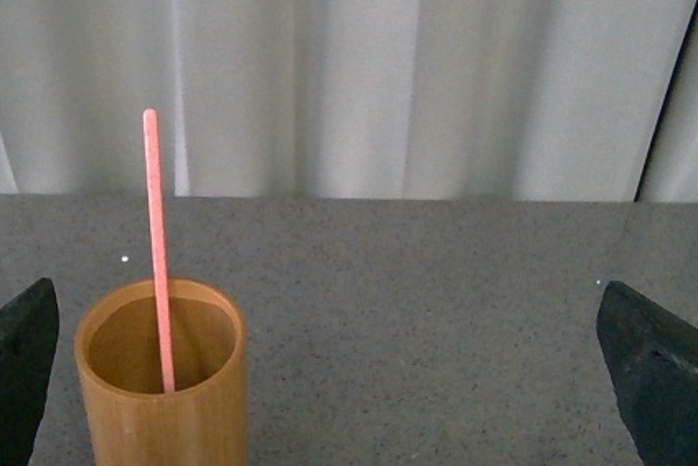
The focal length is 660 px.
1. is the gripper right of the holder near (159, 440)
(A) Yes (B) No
A
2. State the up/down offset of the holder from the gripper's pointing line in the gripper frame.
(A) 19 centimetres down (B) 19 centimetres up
A
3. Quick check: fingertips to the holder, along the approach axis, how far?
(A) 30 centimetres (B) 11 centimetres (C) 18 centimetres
B
